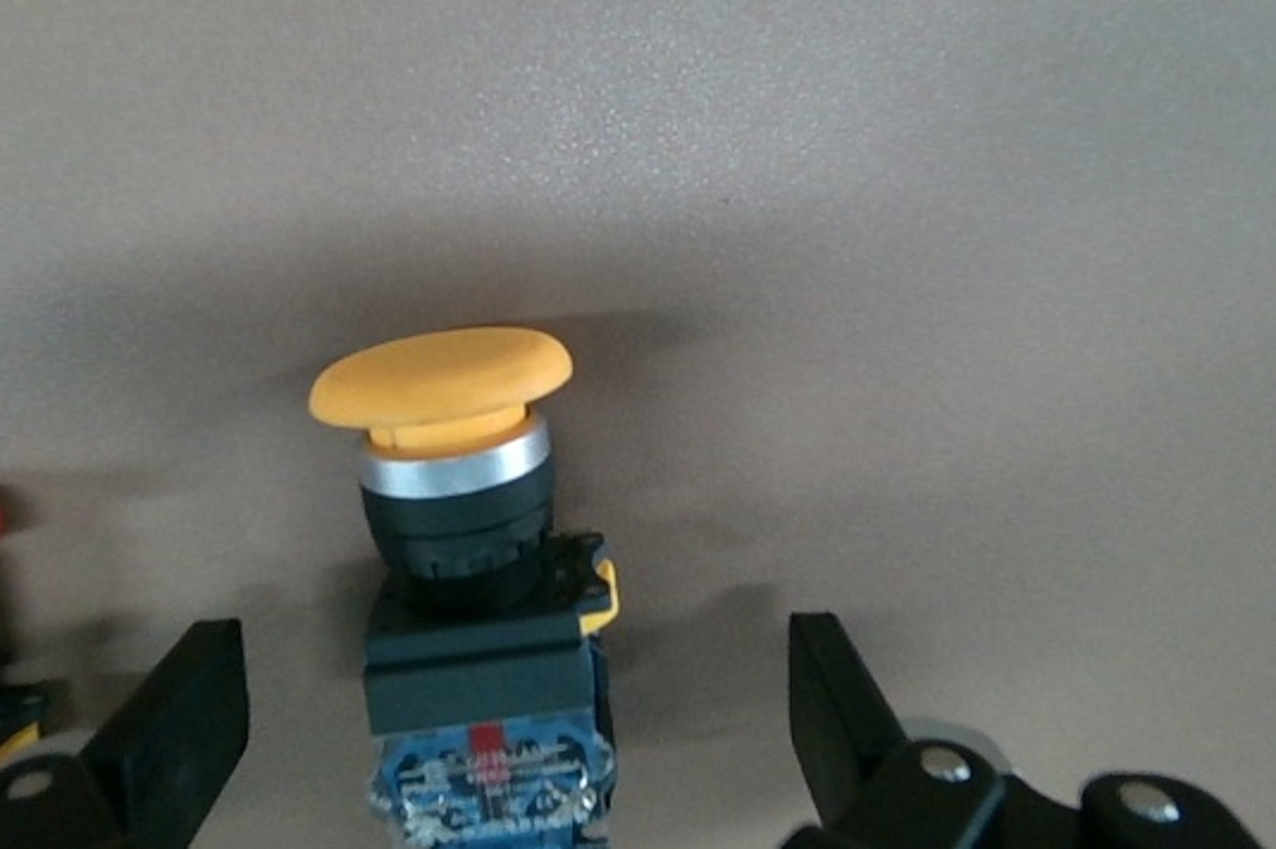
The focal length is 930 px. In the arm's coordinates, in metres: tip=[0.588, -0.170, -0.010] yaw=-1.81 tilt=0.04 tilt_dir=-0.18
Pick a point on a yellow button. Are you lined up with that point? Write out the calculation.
Yellow button: pixel (432, 394)
Where the gripper would land: (517, 633)
Gap right in the picture: about -0.011 m
Gap up in the picture: about 0.048 m
Picture right, in the arm's axes = (cos(yaw), sin(yaw)) = (cos(-1.81), sin(-1.81)) = (-0.237, -0.972)
Picture up, in the arm's axes = (-sin(yaw), cos(yaw)) = (0.972, -0.237)
Move = gap right * picture right + gap up * picture up = -0.011 * (-0.237, -0.972) + 0.048 * (0.972, -0.237) = (0.049, -0.001) m
Goal = tip + move = (0.588, -0.170) + (0.049, -0.001) = (0.637, -0.171) m
Distance to move = sqrt(0.049^2 + (-0.001)^2) = 0.049 m
Lined up (within 0.02 m)? 0.049 >= 0.02, so no
